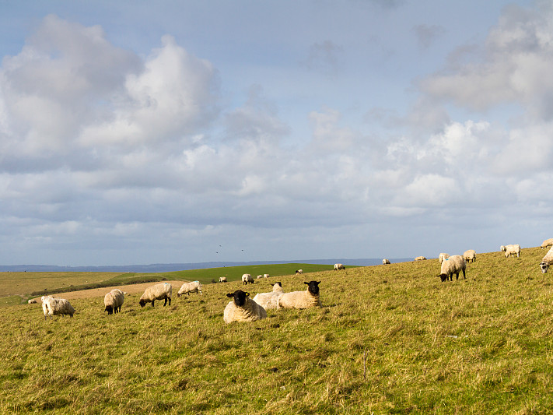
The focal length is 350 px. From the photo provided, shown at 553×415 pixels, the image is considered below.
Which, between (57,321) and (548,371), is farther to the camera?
(57,321)

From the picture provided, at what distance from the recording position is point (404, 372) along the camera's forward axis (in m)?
7.29

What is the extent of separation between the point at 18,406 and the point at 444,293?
15679mm

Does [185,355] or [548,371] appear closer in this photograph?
[548,371]

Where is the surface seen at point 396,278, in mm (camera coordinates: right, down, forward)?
(8911, 5303, 26215)

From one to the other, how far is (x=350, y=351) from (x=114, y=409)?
546 cm

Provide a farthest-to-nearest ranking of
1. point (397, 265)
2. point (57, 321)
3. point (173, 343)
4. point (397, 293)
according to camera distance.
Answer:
point (397, 265) → point (57, 321) → point (397, 293) → point (173, 343)

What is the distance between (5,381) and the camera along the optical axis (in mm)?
9527

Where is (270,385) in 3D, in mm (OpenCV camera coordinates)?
(-130, 3679, 7252)

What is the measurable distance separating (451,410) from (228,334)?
25.8 ft

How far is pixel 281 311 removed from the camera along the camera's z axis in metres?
16.1

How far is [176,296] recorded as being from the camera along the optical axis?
3415 centimetres

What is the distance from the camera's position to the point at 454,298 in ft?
46.5

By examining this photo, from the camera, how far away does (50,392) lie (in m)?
8.13

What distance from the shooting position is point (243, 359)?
940 centimetres

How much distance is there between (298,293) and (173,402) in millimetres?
10600

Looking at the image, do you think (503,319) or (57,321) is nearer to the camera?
(503,319)

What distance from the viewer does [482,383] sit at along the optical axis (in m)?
6.31

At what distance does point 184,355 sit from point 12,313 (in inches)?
1137

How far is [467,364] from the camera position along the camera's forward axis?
7075mm

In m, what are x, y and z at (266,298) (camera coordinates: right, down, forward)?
(-0.51, 4.59, 17.58)

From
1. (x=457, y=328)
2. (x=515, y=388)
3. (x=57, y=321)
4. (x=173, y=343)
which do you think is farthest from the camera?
(x=57, y=321)

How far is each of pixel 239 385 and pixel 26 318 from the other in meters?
24.9
